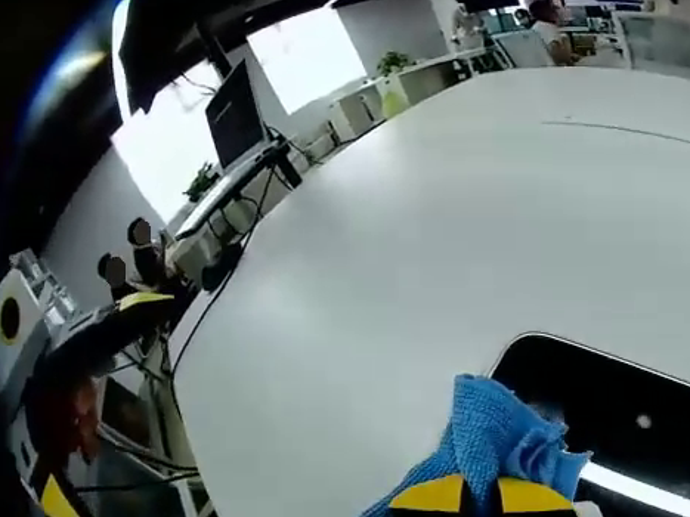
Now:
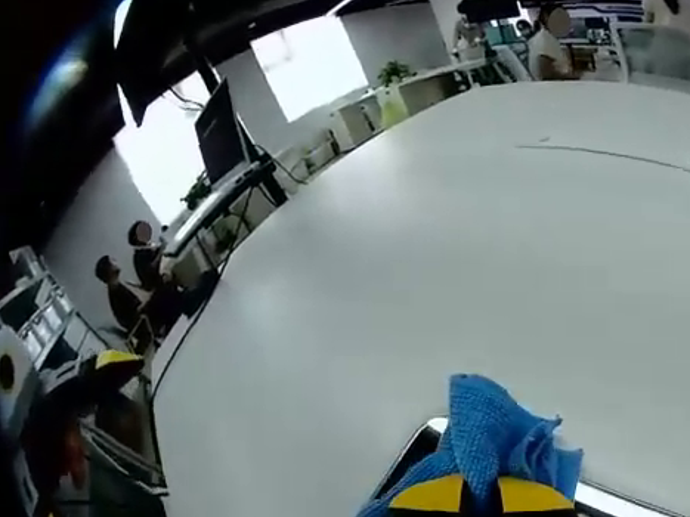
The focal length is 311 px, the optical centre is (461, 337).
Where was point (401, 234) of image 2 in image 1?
[443, 194]
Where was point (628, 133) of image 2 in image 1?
[639, 113]
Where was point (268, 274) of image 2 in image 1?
[299, 240]
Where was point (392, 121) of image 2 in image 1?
[393, 111]
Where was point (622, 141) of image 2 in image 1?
[635, 119]
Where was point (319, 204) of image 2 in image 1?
[345, 178]
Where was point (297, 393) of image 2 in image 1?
[355, 334]
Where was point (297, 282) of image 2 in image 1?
[337, 242]
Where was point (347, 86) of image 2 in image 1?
[345, 78]
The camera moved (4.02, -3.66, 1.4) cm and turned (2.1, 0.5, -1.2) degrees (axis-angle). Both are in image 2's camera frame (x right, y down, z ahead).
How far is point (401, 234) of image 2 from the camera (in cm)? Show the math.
Same point in image 1: (443, 194)
Lens distortion: too large to triangulate
Depth by eye ~ 28.5 cm
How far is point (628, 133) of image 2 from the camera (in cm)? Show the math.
Same point in image 1: (639, 113)
Lens distortion: too large to triangulate
Depth by eye ~ 33.0 cm
